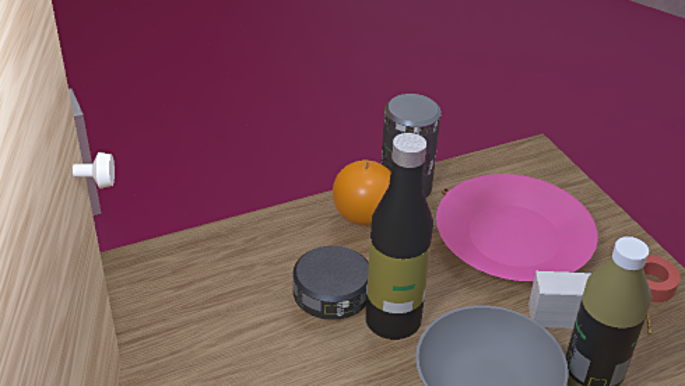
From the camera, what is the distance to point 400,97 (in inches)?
42.06

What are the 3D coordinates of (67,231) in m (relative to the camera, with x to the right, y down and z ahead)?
(-0.203, 0.029, 0.689)

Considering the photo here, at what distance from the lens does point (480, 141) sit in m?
2.751

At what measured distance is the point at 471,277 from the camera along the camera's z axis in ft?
3.314

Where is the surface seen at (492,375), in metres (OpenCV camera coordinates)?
(0.151, 0.183, 0.897)

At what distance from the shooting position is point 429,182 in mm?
1099

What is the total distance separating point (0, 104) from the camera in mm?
530

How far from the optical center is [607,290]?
31.68 inches

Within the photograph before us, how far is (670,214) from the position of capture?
250.8 centimetres

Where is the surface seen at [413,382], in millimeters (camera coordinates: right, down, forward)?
(70, 188, 894)

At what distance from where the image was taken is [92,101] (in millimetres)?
2852

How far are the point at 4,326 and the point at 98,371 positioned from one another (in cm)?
27.4

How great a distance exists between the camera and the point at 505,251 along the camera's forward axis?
104.0cm
